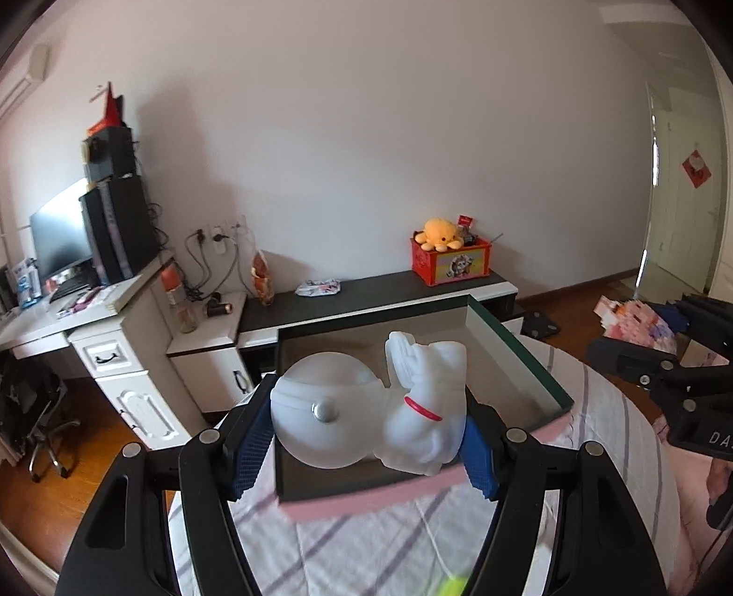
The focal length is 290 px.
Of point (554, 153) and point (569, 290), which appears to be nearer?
point (554, 153)

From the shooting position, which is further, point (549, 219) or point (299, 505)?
point (549, 219)

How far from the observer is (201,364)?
93.5 cm

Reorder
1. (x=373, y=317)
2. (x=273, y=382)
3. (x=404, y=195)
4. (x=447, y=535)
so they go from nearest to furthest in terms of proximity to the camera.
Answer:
(x=273, y=382), (x=447, y=535), (x=373, y=317), (x=404, y=195)

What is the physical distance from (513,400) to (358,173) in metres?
1.094

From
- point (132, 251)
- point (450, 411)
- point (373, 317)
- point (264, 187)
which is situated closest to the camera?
point (450, 411)

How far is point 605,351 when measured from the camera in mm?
102

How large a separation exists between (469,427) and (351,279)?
128.4cm

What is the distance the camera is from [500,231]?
143.7cm

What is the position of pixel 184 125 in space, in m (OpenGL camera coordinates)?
(-0.749, 0.721, -0.861)

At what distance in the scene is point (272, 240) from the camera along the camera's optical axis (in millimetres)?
1187

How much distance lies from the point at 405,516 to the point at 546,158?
179.9cm

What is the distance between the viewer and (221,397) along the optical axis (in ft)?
3.372

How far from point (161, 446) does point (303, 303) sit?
92.5 centimetres

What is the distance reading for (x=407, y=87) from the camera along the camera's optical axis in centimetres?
101.3

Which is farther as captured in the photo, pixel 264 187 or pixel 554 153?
pixel 554 153

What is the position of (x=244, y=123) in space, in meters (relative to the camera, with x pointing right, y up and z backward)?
(-0.487, 0.710, -0.937)

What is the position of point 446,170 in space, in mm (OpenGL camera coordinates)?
(374, 596, -1225)

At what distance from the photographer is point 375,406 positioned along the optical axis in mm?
82

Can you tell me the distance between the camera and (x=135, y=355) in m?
0.685

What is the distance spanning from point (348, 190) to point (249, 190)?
42.1 cm

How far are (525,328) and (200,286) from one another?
173.3 cm

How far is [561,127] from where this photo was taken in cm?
122.4
